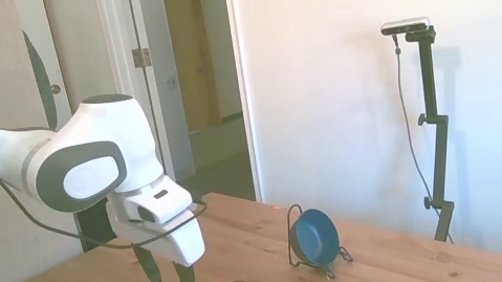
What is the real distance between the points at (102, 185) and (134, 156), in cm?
6.3
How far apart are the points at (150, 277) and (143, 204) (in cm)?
20.1
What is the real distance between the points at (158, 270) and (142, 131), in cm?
28.5
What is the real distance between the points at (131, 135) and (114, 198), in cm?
10.2
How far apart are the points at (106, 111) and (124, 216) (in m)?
0.16
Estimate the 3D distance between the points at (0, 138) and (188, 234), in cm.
28.0
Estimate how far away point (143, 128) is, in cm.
58.3
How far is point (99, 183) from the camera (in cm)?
52.7
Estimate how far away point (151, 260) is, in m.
0.72
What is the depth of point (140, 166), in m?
0.59
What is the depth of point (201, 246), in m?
0.61
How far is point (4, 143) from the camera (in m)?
0.56
